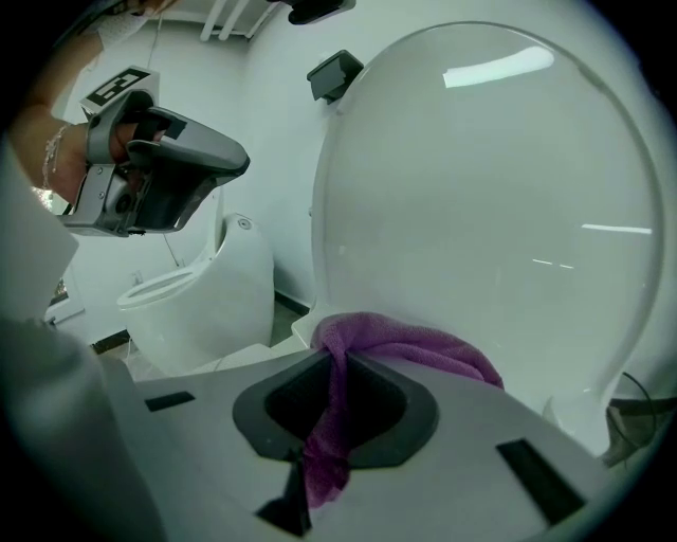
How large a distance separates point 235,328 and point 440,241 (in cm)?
65.4

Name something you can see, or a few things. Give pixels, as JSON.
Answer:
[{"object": "cloth", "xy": [418, 344]}, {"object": "lid", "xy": [497, 213]}]

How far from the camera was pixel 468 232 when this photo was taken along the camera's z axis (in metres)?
0.10

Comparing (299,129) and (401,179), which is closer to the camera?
(401,179)

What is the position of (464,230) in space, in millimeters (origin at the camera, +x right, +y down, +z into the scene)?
(96, -32, 102)

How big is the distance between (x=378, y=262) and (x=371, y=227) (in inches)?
1.40

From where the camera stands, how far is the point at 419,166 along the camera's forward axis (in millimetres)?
117

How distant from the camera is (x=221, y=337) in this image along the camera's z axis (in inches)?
18.65

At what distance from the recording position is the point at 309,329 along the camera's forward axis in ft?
0.58

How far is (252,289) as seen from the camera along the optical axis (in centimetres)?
54.4

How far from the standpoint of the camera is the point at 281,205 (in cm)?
77.4

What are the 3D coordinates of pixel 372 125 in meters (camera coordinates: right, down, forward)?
(0.036, -0.162, 0.137)

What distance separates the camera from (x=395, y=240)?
0.462ft

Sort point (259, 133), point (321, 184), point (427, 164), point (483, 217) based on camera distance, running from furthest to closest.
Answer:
point (259, 133) > point (321, 184) > point (427, 164) > point (483, 217)

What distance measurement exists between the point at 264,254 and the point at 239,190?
0.82 metres

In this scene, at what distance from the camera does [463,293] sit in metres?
0.11

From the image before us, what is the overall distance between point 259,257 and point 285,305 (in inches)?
21.35

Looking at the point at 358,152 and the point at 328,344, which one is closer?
the point at 328,344
